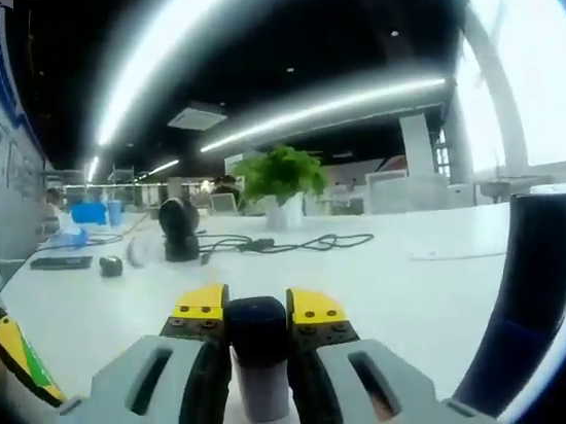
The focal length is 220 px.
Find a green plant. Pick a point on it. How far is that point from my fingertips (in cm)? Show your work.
Where the fingertips would meet: pixel (285, 272), depth ≈ 12.8 cm
Green plant: pixel (283, 172), depth ≈ 73.1 cm
Ahead = object depth - fingertip depth = 73.1 - 12.8 = 60.3 cm
Right of the fingertips ≈ 4.4 cm
Down from the fingertips ≈ -9.4 cm
Total distance = √(ahead² + right² + down²) = √(60.3² + 4.4² + (-9.4)²) = 61.2 cm
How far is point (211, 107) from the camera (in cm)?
349.4
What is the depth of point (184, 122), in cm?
376.6
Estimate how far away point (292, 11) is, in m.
1.689
